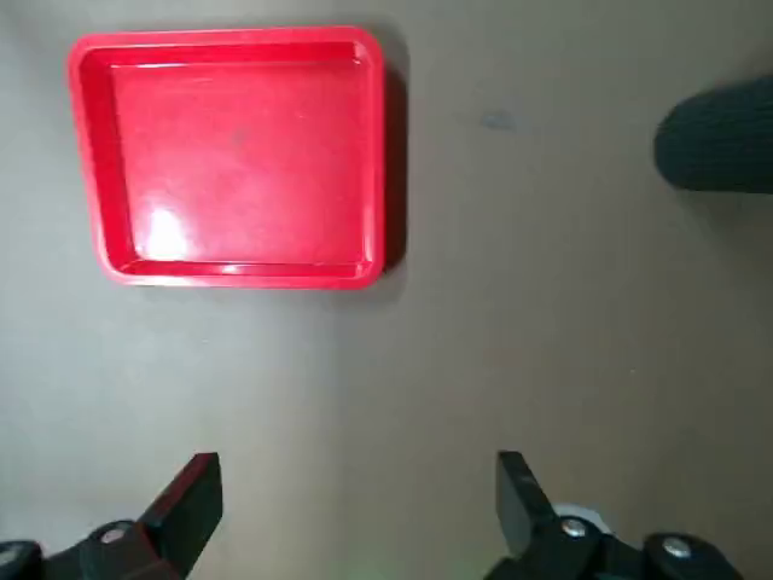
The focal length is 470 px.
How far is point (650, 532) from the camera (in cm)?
58.8
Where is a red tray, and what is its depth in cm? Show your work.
Pixel: (232, 144)
Edges: (82, 157), (382, 157)
Apparent size = 382 - 82 = 300 px
Actual size: about 32.7 cm
Depth = focal length * actual size / apparent size = 470 * 32.7 / 300 = 51.2 cm
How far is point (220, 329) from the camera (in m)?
0.572
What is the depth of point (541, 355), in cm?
54.5
